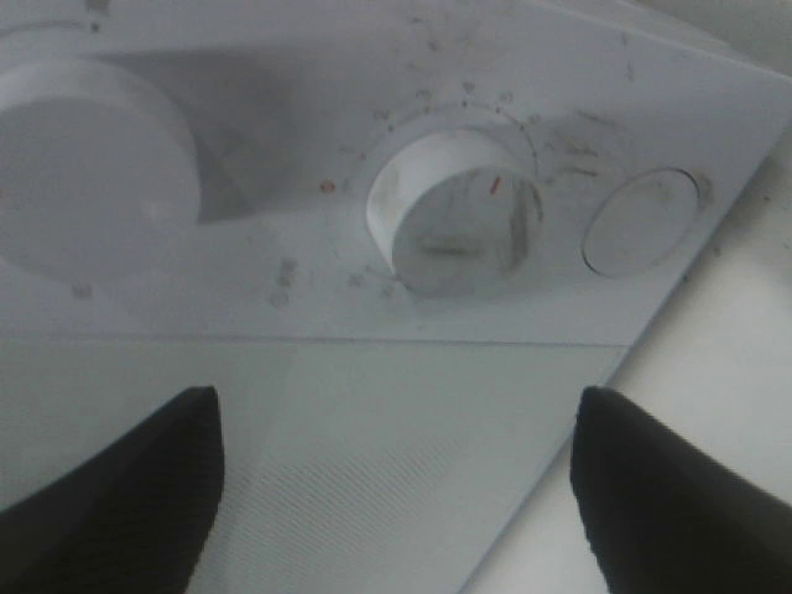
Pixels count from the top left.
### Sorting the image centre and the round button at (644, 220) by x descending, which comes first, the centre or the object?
The object

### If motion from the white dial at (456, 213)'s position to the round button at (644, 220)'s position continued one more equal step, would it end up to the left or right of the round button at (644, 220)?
Right

